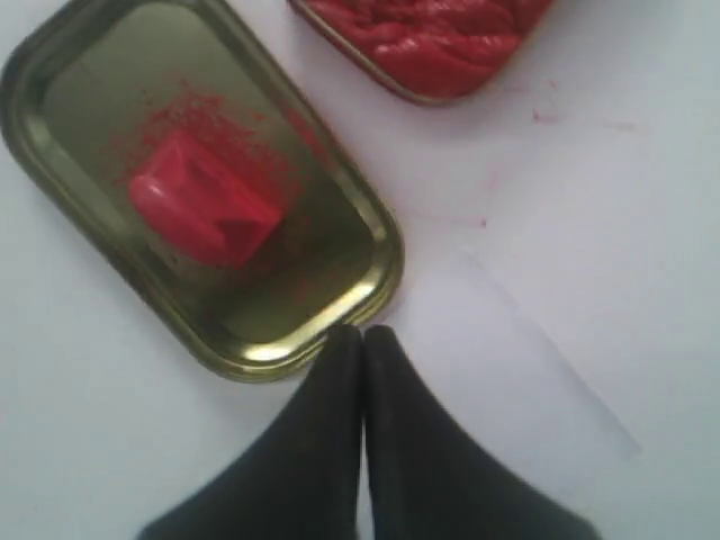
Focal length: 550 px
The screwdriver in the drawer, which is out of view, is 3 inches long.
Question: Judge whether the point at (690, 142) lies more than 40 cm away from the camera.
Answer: Nope

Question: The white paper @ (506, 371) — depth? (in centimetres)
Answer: 20.6 cm

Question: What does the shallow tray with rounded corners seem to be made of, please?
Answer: Shiny metal

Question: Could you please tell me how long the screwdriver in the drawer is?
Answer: 3 inches

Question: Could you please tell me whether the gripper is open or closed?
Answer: The gripper looks closed, with its dark fingers together.

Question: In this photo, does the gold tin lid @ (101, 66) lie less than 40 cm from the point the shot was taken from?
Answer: Yep

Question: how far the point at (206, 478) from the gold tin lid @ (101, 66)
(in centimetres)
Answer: 15.1 cm

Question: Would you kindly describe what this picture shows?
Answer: A dark gripper points at a white surface holding a gold-coloured tray with a red block in it, a second container filled with something red, a white sheet and a few red smudges.

